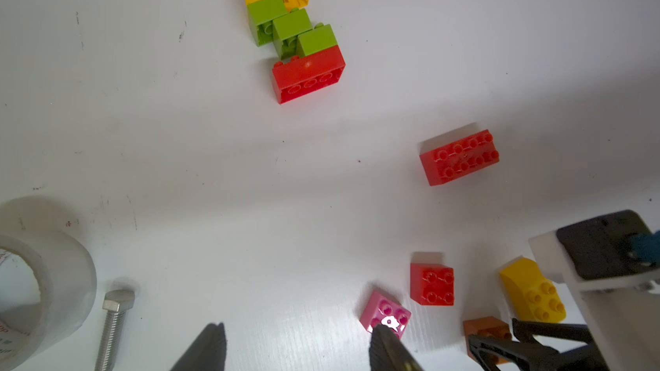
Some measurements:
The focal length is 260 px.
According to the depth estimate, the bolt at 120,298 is 9 in from the camera.
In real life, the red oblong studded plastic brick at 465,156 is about 3 in long.
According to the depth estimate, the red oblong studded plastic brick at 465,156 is 10 in from the camera.
